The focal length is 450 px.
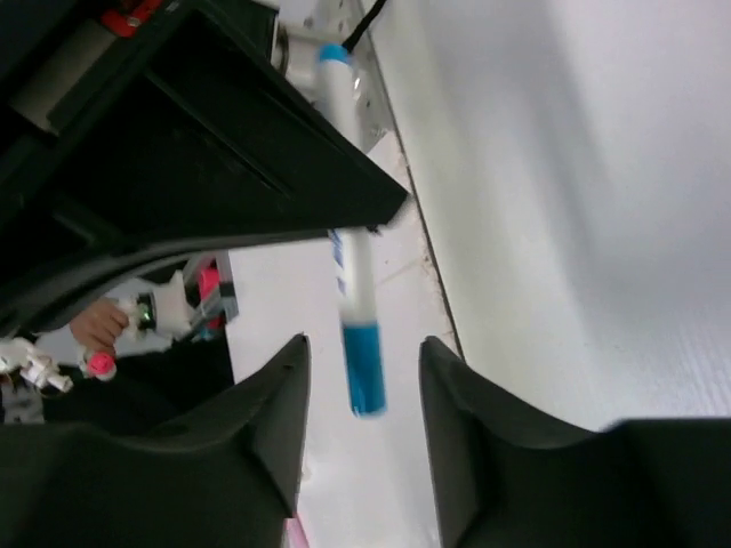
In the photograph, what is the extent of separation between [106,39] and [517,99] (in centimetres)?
26.5

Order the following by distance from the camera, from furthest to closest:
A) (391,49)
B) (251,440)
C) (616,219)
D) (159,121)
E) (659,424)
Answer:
1. (391,49)
2. (616,219)
3. (159,121)
4. (251,440)
5. (659,424)

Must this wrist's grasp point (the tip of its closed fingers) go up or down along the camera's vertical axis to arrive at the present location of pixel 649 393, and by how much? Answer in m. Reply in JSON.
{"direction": "down", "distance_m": 0.042}

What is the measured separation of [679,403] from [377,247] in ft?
0.919

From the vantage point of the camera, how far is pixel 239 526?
0.226 ft

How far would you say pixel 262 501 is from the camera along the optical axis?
0.270 ft

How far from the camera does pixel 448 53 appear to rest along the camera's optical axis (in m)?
0.355

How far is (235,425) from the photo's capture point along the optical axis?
0.251 ft

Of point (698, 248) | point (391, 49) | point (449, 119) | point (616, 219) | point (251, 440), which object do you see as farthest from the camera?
point (391, 49)

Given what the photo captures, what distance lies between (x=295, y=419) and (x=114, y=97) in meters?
0.091

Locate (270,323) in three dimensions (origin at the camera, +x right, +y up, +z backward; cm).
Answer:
(-16.1, -6.8, -69.9)

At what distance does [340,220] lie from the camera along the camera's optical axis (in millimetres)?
137

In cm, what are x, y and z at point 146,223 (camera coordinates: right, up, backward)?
(-6.2, 1.5, -12.2)

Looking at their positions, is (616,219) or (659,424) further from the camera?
(616,219)

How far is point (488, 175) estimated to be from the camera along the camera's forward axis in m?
0.333

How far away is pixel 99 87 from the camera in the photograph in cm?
10.6

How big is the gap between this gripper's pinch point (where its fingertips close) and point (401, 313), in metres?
0.275

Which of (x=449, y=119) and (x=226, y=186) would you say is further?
(x=449, y=119)

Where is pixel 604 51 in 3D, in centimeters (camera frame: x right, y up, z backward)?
(13.3, 13.1, -25.5)

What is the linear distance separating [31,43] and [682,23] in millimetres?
273

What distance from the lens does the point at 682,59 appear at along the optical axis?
22.5cm

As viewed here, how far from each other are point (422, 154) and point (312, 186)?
0.903 ft

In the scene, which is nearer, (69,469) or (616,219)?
(69,469)

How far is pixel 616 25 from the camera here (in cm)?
24.9

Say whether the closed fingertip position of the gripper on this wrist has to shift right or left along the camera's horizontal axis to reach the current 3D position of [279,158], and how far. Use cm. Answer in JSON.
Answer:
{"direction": "left", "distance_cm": 2.5}

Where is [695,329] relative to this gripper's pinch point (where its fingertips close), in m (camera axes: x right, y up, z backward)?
(0.169, -0.004, -0.081)

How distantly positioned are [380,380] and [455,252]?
234mm
